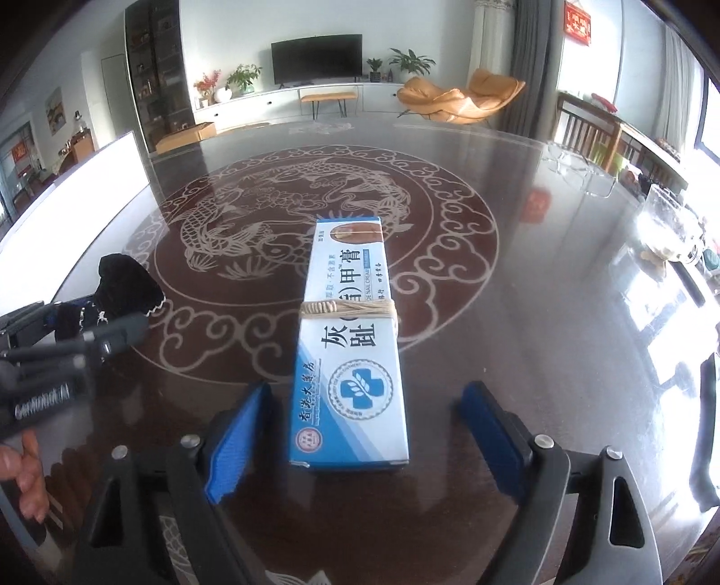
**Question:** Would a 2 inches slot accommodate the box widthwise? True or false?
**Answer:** true

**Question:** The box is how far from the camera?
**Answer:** about 4.2 inches

